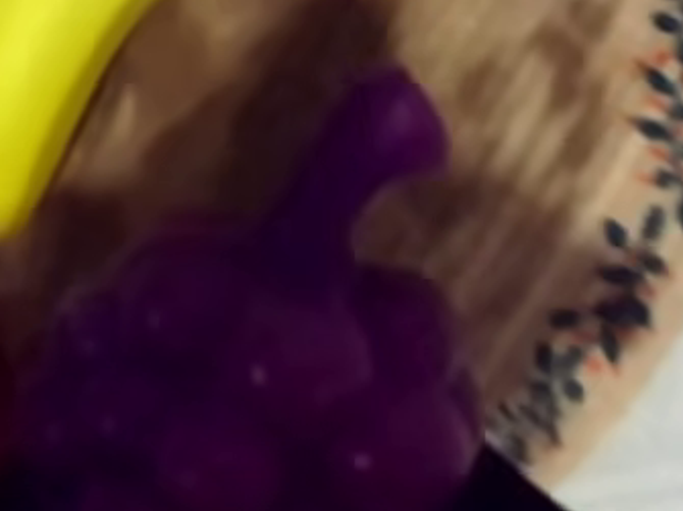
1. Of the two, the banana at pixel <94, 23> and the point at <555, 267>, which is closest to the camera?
the banana at pixel <94, 23>
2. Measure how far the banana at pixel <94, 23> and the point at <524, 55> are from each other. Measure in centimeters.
approx. 8.8 centimeters
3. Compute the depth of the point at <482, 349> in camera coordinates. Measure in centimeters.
approx. 17.5 centimeters
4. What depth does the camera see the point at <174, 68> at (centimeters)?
approx. 15.2 centimeters
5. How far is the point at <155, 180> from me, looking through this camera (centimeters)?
approx. 15.7 centimeters
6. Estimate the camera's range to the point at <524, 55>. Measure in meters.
approx. 0.161 meters
